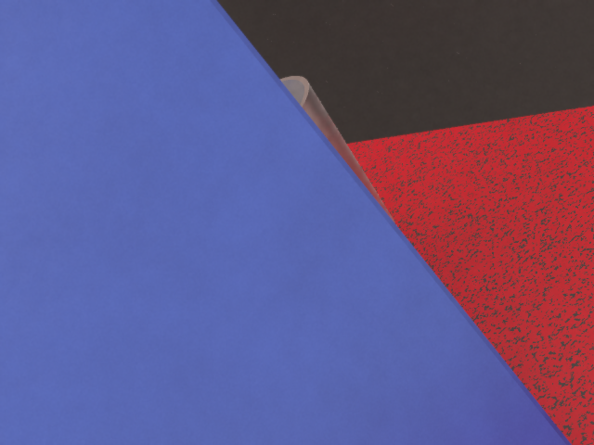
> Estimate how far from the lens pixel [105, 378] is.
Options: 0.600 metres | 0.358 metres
0.358 metres
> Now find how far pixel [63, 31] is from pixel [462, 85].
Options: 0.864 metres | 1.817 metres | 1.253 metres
0.864 metres
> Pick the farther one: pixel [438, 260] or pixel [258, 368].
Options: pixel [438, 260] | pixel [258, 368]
pixel [438, 260]
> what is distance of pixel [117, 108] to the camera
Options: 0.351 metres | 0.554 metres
0.351 metres
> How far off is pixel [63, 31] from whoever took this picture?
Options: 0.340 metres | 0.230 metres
0.340 metres
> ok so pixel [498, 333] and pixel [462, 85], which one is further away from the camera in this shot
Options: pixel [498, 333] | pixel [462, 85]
pixel [462, 85]
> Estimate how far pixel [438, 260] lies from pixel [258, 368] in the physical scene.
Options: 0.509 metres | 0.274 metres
0.274 metres
